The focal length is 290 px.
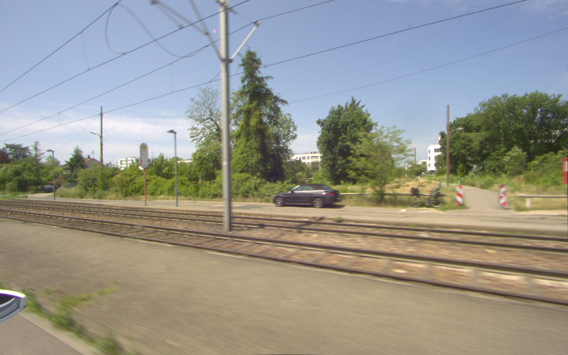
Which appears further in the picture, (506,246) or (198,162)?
(198,162)

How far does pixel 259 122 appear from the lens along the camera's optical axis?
33726 mm

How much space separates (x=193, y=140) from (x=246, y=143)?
9.44m

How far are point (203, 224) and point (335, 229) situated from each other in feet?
16.6

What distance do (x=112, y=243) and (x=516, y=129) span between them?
60.2 m

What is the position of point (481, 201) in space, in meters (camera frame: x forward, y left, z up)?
(18.85, -12.81, -1.17)

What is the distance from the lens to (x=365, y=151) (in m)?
19.0

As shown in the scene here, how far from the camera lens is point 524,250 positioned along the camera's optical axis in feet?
21.0

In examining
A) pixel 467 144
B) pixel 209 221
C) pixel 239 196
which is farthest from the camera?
pixel 467 144

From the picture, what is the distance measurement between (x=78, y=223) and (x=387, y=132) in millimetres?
16897

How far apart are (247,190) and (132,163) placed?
4419cm

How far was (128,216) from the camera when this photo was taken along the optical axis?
573 inches

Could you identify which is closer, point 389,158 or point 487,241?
point 487,241

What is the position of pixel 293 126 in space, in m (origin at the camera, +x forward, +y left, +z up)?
(39.49, -1.22, 7.39)

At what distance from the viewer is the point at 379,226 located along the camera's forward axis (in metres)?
9.46

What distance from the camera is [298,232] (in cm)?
921

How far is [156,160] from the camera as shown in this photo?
6081cm

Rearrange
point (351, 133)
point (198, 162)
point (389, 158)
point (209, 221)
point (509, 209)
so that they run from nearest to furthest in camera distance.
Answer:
1. point (209, 221)
2. point (509, 209)
3. point (389, 158)
4. point (198, 162)
5. point (351, 133)

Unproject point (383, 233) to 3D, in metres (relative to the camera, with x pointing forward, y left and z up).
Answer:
(8.99, -3.07, -1.51)

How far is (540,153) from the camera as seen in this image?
49277mm

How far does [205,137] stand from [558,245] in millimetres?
37496

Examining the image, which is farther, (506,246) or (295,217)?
(295,217)

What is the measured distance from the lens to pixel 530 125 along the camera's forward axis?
4949 cm
